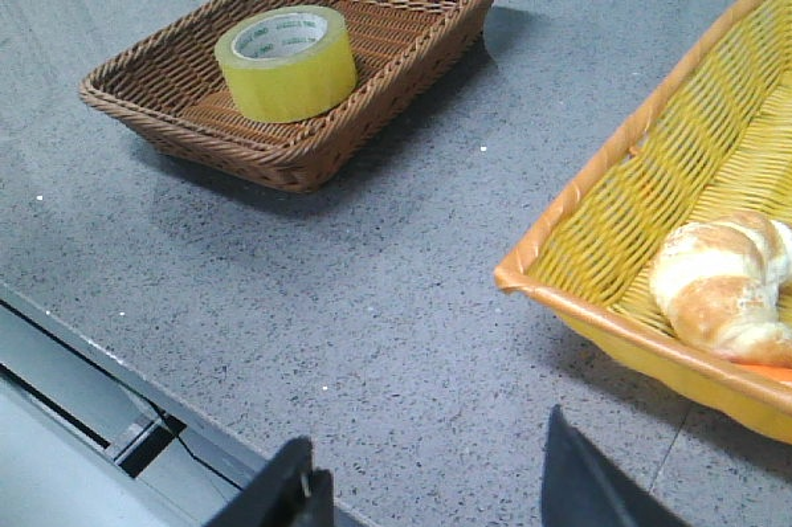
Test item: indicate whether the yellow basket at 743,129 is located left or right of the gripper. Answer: Right, I think.
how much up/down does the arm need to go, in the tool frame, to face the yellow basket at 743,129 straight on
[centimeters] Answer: Looks like 2.2 cm up.
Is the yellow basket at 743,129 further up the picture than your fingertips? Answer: Yes.
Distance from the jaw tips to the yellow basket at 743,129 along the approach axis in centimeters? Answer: About 38.3 cm along the axis.
